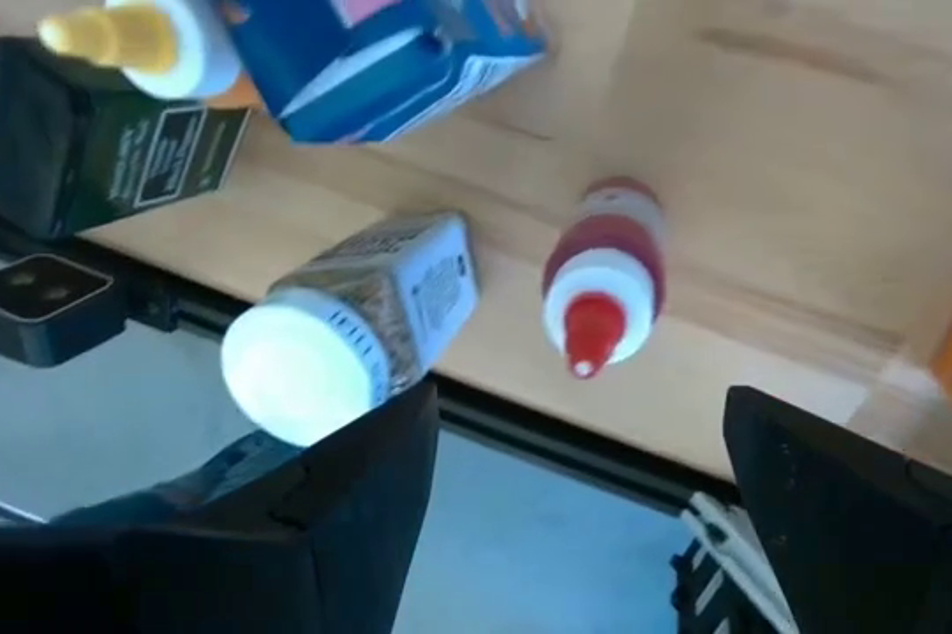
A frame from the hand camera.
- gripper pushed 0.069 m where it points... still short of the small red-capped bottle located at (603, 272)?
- no
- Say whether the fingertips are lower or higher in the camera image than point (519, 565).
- The fingertips are higher in the camera image.
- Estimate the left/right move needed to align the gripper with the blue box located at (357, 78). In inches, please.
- It comes to 1.7 in left.
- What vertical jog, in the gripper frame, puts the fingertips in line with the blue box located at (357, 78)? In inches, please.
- Move the gripper 2.3 in up.
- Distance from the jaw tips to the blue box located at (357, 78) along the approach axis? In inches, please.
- About 0.6 in, forward only.
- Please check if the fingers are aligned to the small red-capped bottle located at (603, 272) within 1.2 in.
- yes
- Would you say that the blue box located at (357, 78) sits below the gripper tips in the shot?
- No.
